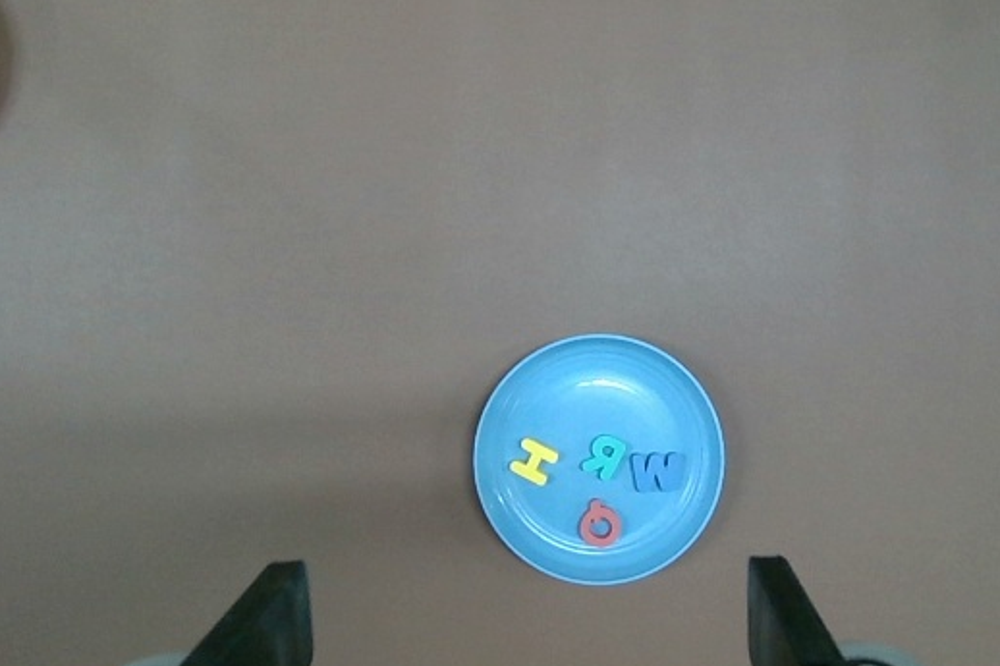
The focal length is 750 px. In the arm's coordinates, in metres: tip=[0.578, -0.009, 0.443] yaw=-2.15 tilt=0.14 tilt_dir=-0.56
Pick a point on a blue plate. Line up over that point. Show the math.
Blue plate: pixel (599, 452)
Where the gripper would land: (563, 382)
Error right in the image: about 0.028 m
Error up in the image: about -0.057 m
Image right, in the arm's axes = (cos(yaw), sin(yaw)) = (cos(-2.15), sin(-2.15)) = (-0.547, -0.837)
Image up, in the arm's axes = (-sin(yaw), cos(yaw)) = (0.837, -0.547)
Move = error right * image right + error up * image up = 0.028 * (-0.547, -0.837) + (-0.057) * (0.837, -0.547) = (-0.063, 0.008) m
Goal = tip + move = (0.578, -0.009) + (-0.063, 0.008) = (0.515, -0.001) m
Distance to move = sqrt((-0.063)^2 + 0.008^2) = 0.064 m
Lined up before moving (within 0.02 m)? 0.064 >= 0.02, so no
